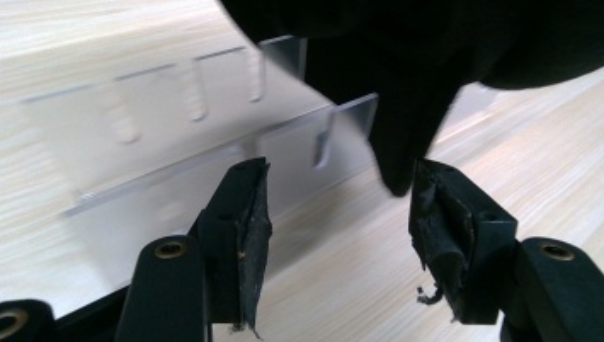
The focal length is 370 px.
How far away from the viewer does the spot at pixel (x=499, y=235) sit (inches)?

About 2.9 inches.

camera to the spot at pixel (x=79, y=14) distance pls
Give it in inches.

That's 13.2 inches.

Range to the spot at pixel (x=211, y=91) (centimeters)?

It's about 21.2 centimeters away.

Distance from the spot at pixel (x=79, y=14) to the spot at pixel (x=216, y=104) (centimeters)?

Roughly 21.2 centimeters in a straight line.

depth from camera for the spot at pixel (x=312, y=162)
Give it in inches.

Estimated at 7.7 inches.

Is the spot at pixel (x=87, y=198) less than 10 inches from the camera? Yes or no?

Yes.

